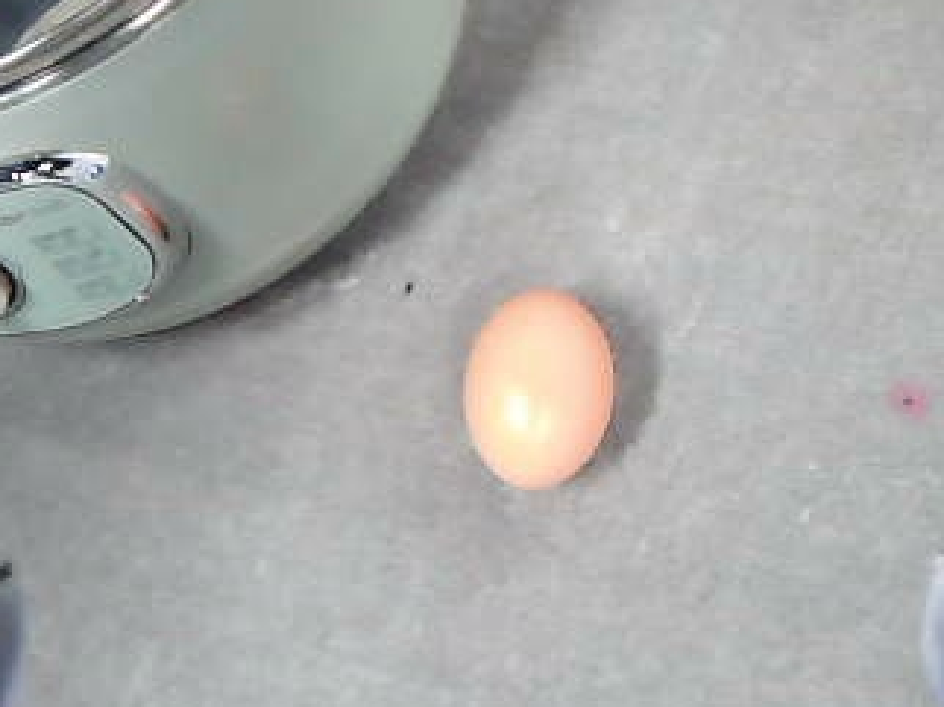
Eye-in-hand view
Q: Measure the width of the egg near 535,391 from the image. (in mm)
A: 42 mm
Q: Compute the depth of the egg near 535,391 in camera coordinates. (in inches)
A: 14.3 in
